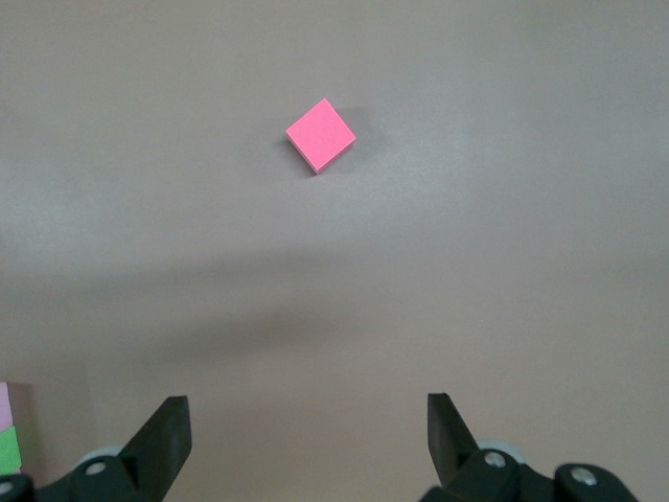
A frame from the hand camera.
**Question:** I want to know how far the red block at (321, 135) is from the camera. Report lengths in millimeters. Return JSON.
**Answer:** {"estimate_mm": 471}

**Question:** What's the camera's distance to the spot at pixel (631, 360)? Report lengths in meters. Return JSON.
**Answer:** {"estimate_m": 0.57}

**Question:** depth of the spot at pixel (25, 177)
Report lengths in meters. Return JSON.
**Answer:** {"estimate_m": 0.53}

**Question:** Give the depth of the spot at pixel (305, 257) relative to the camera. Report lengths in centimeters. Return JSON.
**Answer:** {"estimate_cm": 55}

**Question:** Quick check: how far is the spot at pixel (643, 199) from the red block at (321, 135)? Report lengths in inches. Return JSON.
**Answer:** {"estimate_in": 18}

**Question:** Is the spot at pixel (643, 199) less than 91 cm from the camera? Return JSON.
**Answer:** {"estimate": true}

